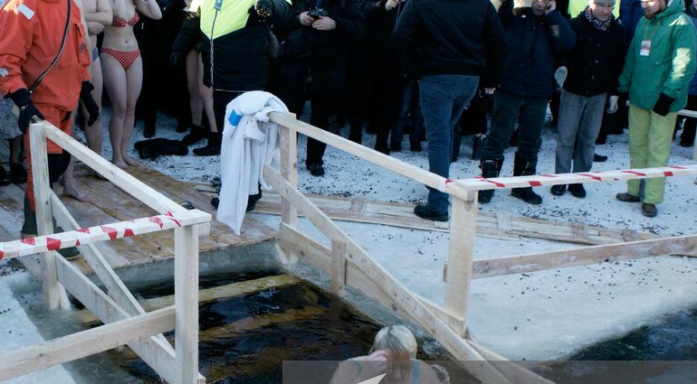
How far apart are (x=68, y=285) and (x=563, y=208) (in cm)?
440

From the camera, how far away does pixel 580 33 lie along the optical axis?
782 cm

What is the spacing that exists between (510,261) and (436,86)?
2.12 m

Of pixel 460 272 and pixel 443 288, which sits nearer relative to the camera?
pixel 460 272

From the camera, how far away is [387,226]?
698 cm

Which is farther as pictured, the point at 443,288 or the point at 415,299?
the point at 443,288

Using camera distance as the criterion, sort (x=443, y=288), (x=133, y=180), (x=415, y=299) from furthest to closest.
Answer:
(x=443, y=288), (x=415, y=299), (x=133, y=180)

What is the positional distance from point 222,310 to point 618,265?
9.95ft

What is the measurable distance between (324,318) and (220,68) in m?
2.36

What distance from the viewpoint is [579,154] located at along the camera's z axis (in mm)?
8247

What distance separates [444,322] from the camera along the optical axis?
16.1ft

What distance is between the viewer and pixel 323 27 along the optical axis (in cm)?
764

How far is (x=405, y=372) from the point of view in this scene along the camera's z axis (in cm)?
429

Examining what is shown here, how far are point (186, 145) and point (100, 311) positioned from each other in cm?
375

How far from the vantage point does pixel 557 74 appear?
315 inches

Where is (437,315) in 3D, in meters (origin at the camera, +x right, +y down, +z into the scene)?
(0.48, 0.67, 4.93)

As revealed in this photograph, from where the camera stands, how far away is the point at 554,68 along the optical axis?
25.3ft

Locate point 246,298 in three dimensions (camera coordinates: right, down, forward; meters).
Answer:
(-0.67, 0.70, 5.81)

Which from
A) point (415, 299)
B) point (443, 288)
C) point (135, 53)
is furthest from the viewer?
point (135, 53)

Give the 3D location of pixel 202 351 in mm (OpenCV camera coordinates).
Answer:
(-841, 924, 5069)

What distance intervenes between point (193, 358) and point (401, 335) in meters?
0.99

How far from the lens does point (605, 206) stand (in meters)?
7.95

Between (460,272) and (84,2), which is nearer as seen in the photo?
(460,272)
